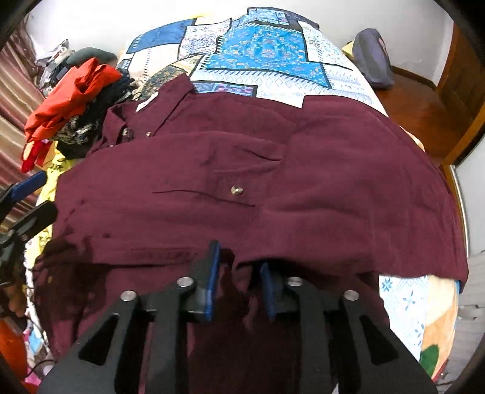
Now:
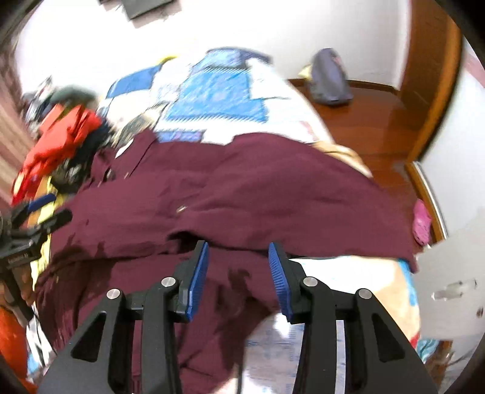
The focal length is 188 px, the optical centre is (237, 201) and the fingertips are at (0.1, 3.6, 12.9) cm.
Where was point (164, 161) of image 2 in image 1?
[203, 117]
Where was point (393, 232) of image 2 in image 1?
[456, 248]
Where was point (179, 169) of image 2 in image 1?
[227, 130]
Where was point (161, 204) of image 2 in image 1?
[204, 180]
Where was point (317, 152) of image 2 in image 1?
[409, 139]
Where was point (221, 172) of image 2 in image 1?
[304, 144]
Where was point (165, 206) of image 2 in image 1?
[210, 184]
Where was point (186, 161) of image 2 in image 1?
[236, 120]
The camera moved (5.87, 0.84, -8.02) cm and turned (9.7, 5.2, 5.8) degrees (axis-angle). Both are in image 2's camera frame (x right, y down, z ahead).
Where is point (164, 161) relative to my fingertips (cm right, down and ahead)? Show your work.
In image 1: (203, 117)
Lens distortion: too large to triangulate
Depth ≈ 31.0 cm
Right of the camera ≈ -12.9 cm
Down from the camera ≈ -7.2 cm
From the fingertips = (right, down, depth) − fingertips = (-12.9, -7.2, 31.0) − (0.1, 3.6, 12.9) = (-13.0, -10.8, 18.1) cm
Between the fingers? no
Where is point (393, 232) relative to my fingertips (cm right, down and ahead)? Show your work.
In image 1: (456, 248)
Lens distortion: too large to triangulate
Depth ≈ 19.6 cm
Right of the camera ≈ 22.4 cm
Down from the camera ≈ 4.3 cm
From the fingertips = (right, down, depth) − fingertips = (22.4, 4.3, 19.6) − (0.1, 3.6, 12.9) = (22.3, 0.7, 6.7) cm
Between the fingers? no
